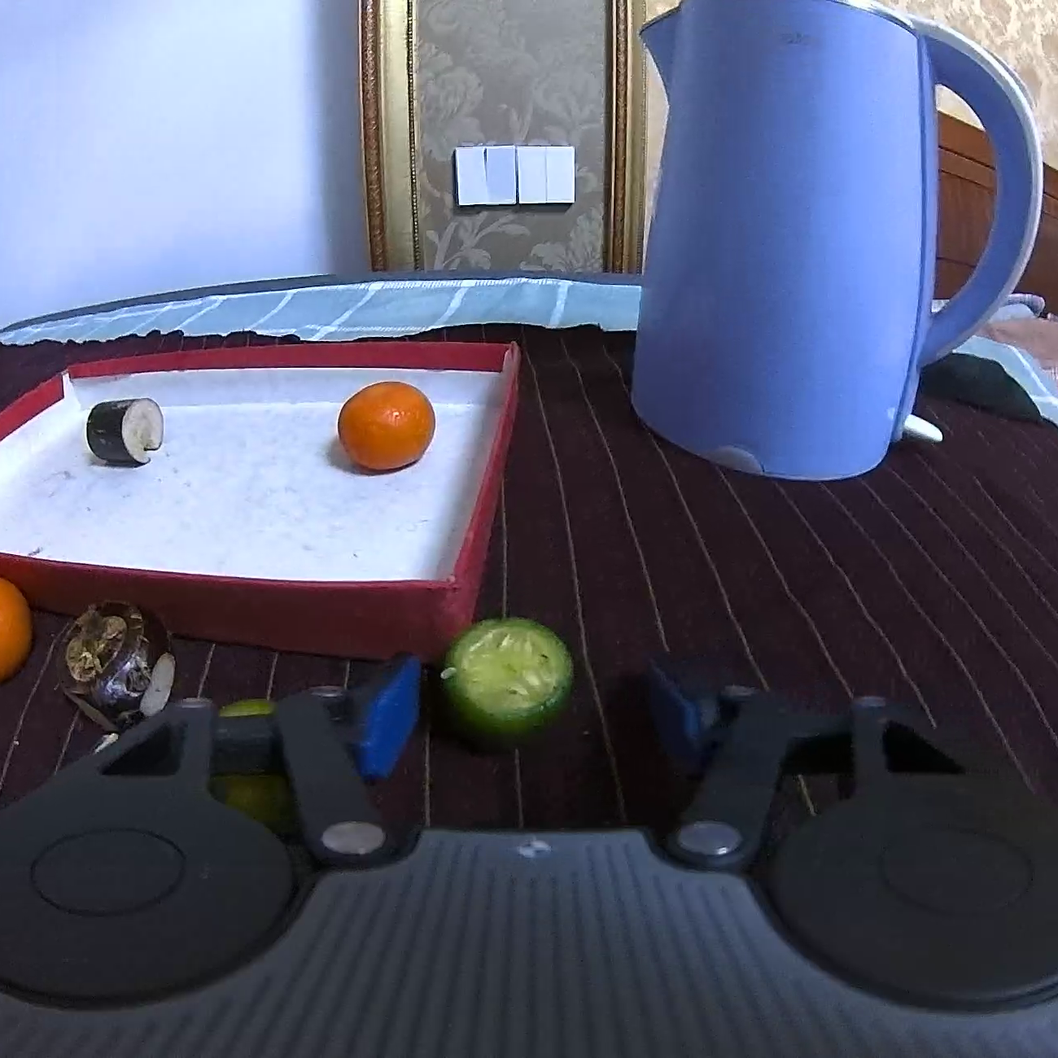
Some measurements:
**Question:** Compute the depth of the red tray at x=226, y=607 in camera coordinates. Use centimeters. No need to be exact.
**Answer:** ~16 cm.

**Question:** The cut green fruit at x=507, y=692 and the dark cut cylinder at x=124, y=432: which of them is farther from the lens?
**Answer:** The dark cut cylinder.

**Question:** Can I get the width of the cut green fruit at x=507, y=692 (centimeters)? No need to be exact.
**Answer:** ~3 cm.

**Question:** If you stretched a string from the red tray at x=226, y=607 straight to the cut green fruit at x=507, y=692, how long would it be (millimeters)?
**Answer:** ~87 mm.

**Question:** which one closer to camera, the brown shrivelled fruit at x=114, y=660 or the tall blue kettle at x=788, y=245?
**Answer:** The brown shrivelled fruit.

